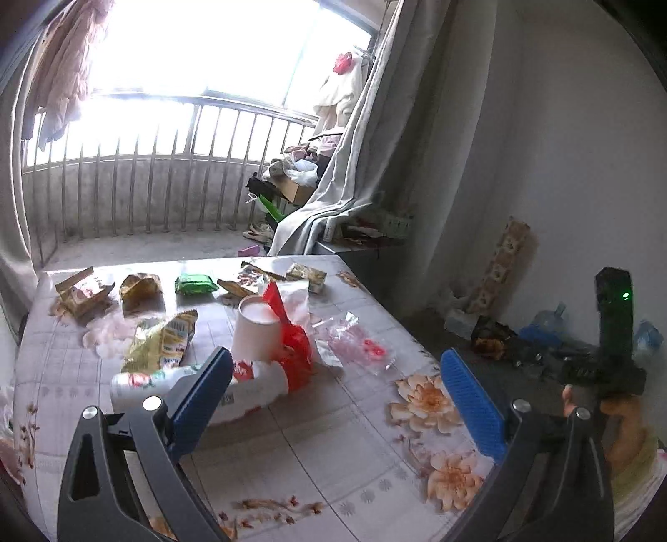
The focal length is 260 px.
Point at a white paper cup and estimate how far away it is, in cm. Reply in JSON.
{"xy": [259, 329], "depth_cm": 25.3}
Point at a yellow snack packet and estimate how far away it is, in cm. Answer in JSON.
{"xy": [166, 342], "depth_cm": 26.1}
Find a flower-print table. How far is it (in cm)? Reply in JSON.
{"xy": [333, 450], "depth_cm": 22.4}
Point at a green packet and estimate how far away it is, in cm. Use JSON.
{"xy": [194, 284], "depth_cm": 37.8}
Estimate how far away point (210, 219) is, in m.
1.847
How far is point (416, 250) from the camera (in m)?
1.376
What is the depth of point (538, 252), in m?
1.305
